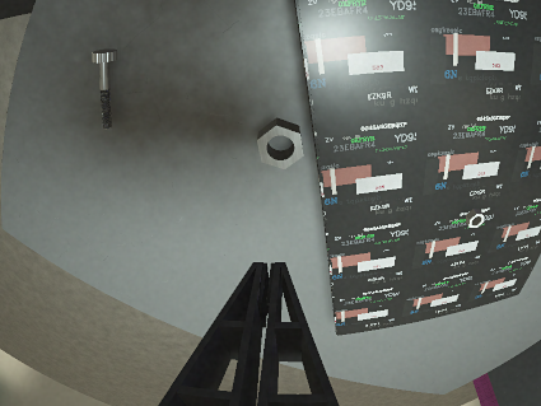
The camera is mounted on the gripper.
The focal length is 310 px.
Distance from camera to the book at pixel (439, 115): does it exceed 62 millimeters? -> yes
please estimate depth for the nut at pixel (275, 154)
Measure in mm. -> 142 millimeters
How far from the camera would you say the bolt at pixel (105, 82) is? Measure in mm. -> 119 millimeters
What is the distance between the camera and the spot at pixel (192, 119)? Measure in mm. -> 138 millimeters
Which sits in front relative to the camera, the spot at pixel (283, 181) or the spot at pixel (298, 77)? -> the spot at pixel (298, 77)
